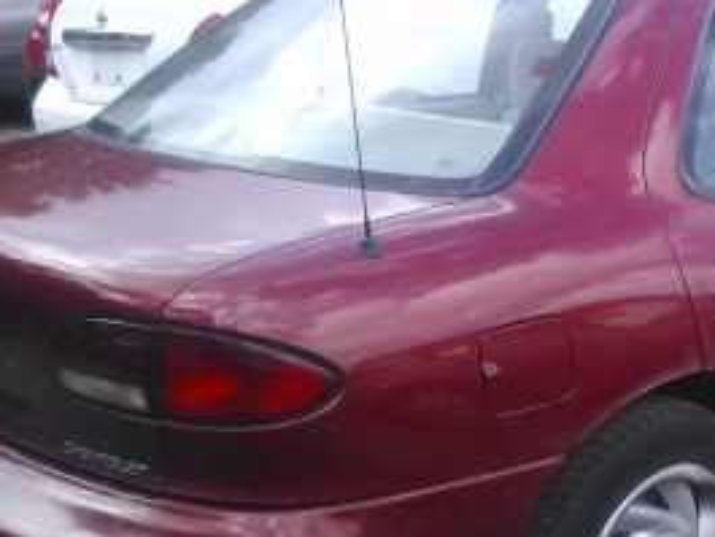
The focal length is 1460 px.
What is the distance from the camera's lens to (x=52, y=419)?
8.79 ft

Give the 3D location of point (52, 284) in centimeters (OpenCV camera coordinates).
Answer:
(-52, 3, 262)

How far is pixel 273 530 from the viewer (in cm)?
244

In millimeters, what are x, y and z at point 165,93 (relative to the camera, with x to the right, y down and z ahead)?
(-451, -416, 3620)

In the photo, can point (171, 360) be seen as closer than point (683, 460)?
Yes

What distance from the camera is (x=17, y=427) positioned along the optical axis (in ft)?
9.12

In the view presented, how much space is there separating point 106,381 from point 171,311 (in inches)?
8.1

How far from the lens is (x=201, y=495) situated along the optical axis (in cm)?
249

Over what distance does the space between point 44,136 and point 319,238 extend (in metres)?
1.25

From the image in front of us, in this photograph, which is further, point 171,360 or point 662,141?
point 662,141

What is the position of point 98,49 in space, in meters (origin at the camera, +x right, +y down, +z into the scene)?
(-1.31, -1.12, 7.84)

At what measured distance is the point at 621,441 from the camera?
275cm

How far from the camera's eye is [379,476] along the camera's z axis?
247 centimetres

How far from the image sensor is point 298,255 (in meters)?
2.56

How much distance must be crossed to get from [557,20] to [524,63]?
0.15 metres

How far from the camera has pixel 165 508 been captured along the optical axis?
2510 mm

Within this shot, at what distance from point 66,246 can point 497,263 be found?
0.77 metres

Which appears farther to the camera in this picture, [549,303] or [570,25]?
[570,25]

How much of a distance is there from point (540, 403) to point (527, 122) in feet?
2.04

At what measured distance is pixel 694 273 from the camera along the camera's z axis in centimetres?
286

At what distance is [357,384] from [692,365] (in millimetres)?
778
